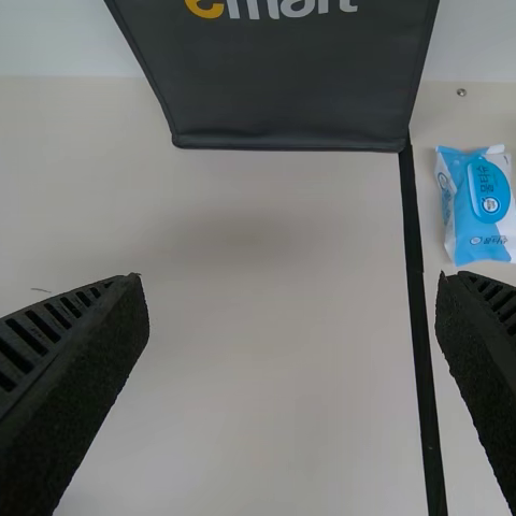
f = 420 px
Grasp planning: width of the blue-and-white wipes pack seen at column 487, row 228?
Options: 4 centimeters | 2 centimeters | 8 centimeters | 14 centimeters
8 centimeters
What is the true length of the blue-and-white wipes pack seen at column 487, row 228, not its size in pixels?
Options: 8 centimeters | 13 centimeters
13 centimeters
